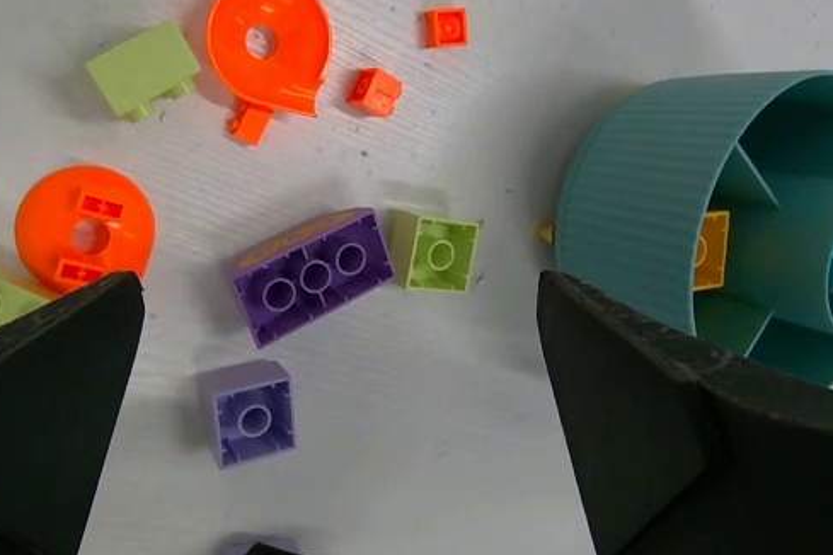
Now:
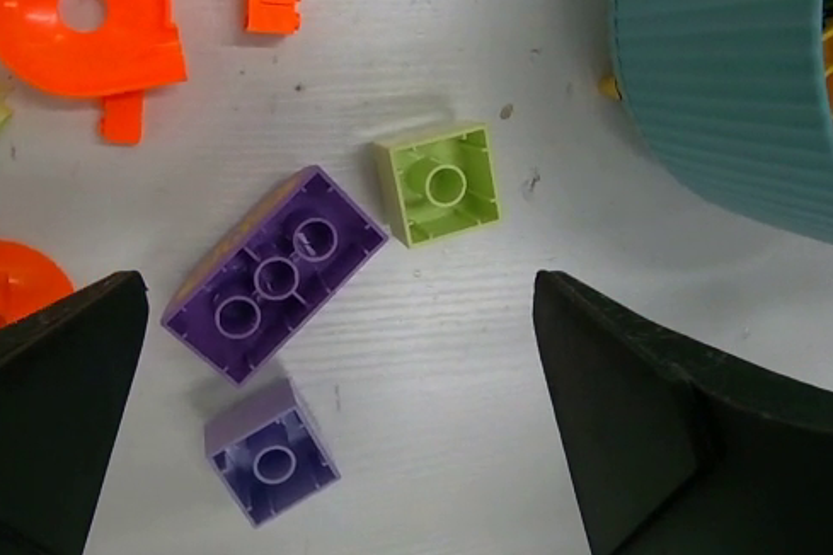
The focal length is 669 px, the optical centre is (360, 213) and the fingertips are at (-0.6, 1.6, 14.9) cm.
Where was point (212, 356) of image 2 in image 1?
[251, 317]
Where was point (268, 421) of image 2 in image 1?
[266, 382]
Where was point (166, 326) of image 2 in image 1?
[231, 282]
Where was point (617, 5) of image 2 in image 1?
[575, 177]
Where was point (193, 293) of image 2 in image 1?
[256, 266]
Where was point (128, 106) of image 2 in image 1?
[258, 117]
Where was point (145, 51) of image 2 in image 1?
[293, 87]
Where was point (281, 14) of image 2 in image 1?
[385, 102]
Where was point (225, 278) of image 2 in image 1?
[282, 263]
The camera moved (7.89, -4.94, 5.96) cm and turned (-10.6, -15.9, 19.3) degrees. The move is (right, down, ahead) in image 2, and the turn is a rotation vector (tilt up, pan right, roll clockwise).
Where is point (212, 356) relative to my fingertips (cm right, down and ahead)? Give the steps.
Same point in image 1: (251, 317)
Lens distortion: small
Corrected for the turn = (251, 317) rotated by (10.6, 15.9, -19.3) degrees = (454, 192)
Parallax in x = 454 - 212 = 242 px
Pixels from centre = 454 - 360 = 94 px
Depth = (focal length * move right - pixels from centre * move ahead) / parallax = (669 * 7.89 - 94 * 5.96) / 242 = (5278.41 - 560.24) / 242 = 4718.17 / 242 = 19.5 cm
Right of the camera = (x - centre x) * depth / focal length = (212 - 360) * 19.5 / 669 = -4.3 cm
Down from the camera = (y - centre y) * depth / focal length = (356 - 213) * 19.5 / 669 = 4.2 cm
Offset = (right, down, depth) - fingertips = (-4.3, 4.2, 19.5) - (-0.6, 1.6, 14.9) = (-3.7, 2.6, 4.6) cm
Between the fingers? no
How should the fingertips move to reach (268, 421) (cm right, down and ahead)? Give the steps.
Same point in image 1: (266, 382)
Lens distortion: small
Corrected for the turn = (266, 382) rotated by (10.6, 15.9, -19.3) degrees = (490, 247)
Parallax in x = 490 - 268 = 222 px
Pixels from centre = 490 - 360 = 130 px
Depth = (focal length * move right - pixels from centre * move ahead) / parallax = (669 * 7.89 - 130 * 5.96) / 222 = (5278.41 - 774.8) / 222 = 4503.61 / 222 = 20.3 cm
Right of the camera = (x - centre x) * depth / focal length = (268 - 360) * 20.3 / 669 = -2.8 cm
Down from the camera = (y - centre y) * depth / focal length = (421 - 213) * 20.3 / 669 = 6.3 cm
Offset = (right, down, depth) - fingertips = (-2.8, 6.3, 20.3) - (-0.6, 1.6, 14.9) = (-2.2, 4.7, 5.4) cm
Between the fingers? no
